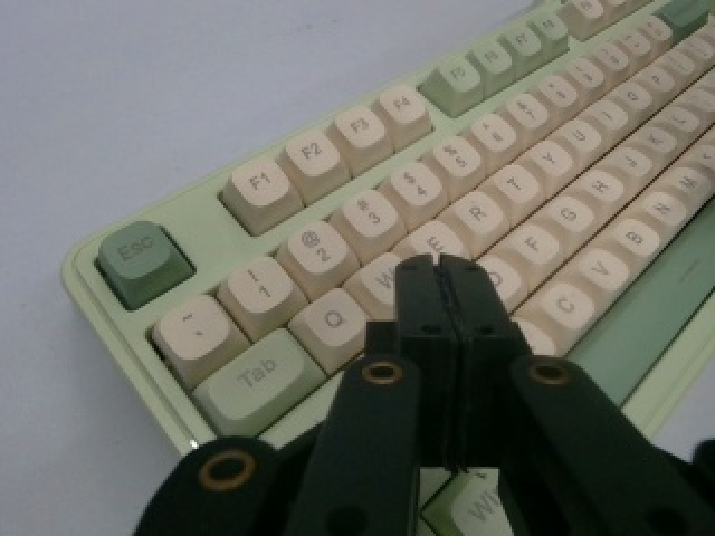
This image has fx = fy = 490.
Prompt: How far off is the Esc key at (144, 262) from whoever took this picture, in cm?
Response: It's about 13 cm away.

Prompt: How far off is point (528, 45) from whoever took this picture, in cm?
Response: It's about 19 cm away.

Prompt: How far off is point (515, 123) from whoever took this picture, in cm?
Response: It's about 17 cm away.

